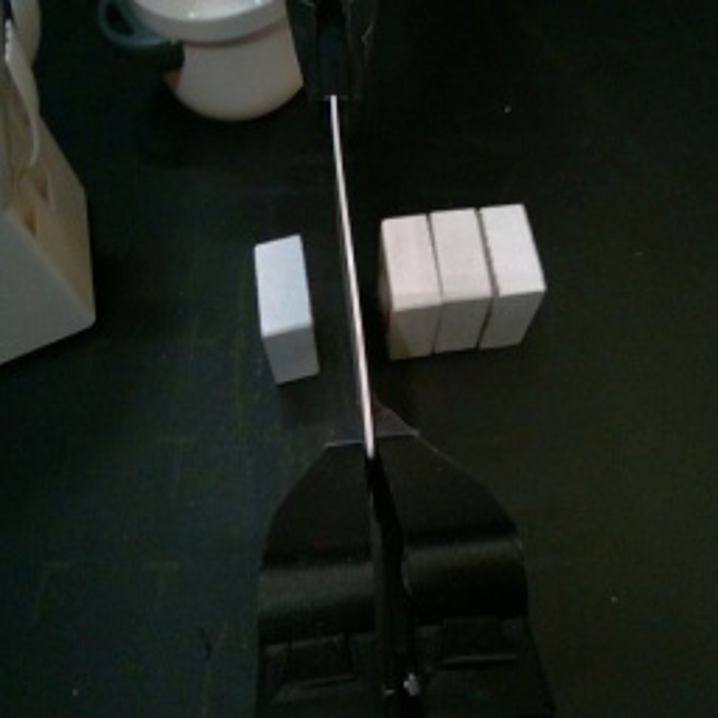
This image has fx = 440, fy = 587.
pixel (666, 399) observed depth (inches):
7.8
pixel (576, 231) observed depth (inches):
9.1
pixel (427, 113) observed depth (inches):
10.2
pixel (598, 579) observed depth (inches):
6.8
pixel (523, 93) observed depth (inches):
10.5
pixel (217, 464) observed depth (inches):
7.5
